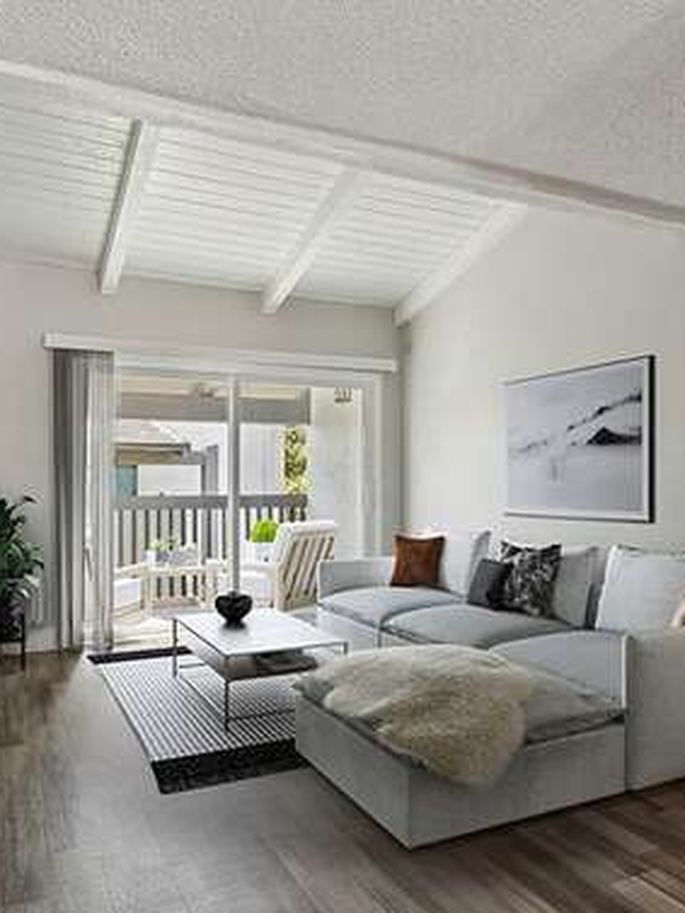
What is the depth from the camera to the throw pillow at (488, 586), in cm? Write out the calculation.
Opposite edges: (493, 558), (484, 608)
Physical size parallel to the image plane ≈ 29.4 cm
Apparent size = √((493 - 484)² + (608 - 558)²) = 51 px
Focal length ≈ 760 px
Distance from the camera = focal length · physical size / apparent size = 760 · 29.4 / 51 = 438.1 cm
